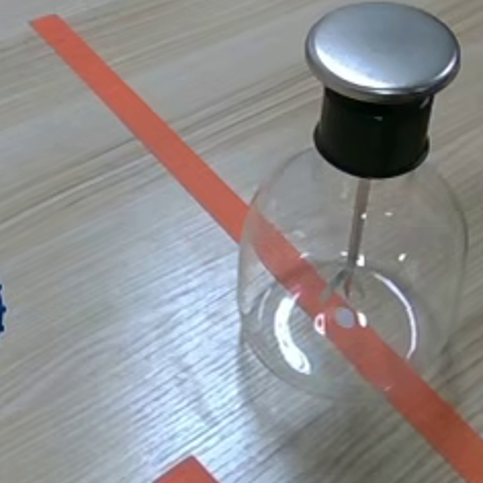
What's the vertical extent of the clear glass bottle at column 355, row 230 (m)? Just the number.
0.154

